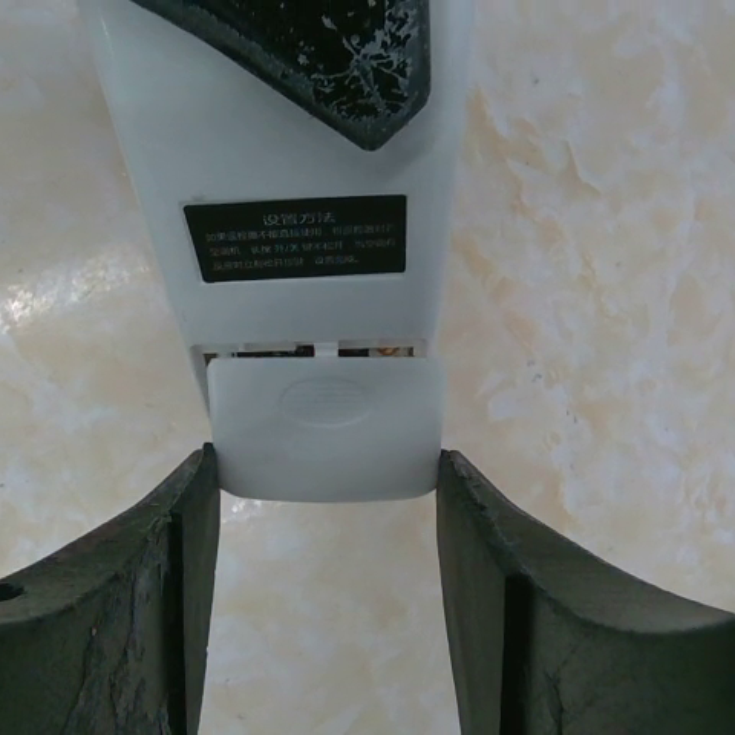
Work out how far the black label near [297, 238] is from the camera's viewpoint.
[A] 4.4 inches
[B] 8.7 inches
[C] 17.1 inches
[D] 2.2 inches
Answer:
A
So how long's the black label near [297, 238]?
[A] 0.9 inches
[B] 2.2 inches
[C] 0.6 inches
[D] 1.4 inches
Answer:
D
